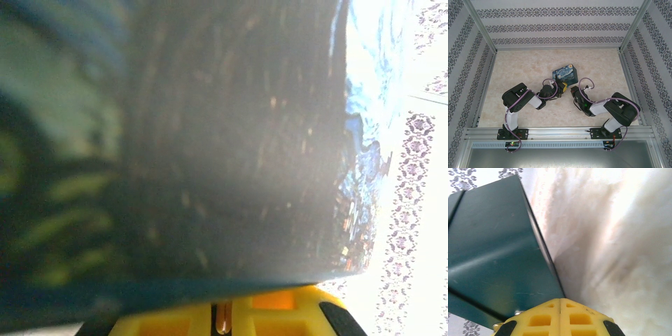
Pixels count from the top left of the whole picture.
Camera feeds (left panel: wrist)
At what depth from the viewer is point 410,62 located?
602mm

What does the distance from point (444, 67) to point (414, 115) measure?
13.1 centimetres

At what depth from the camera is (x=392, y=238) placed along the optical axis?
0.630 metres

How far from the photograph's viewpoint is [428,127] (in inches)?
26.97

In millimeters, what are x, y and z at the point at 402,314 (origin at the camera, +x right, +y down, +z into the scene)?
(401, 315, 595)

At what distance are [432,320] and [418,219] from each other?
0.213 metres

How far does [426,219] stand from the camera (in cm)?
63.7

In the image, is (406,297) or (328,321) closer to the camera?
(328,321)

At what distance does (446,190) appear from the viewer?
0.651m

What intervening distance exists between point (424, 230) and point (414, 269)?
0.300 ft

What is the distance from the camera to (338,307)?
0.061 meters

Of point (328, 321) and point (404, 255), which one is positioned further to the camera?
point (404, 255)

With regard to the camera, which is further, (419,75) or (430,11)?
(419,75)

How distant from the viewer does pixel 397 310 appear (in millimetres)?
597

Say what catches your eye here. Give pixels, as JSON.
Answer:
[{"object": "key", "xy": [224, 319]}]

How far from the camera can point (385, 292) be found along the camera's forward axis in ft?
1.988

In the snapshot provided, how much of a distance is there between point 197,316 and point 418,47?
711mm

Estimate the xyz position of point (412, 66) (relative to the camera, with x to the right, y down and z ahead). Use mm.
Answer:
(434, -234, 612)
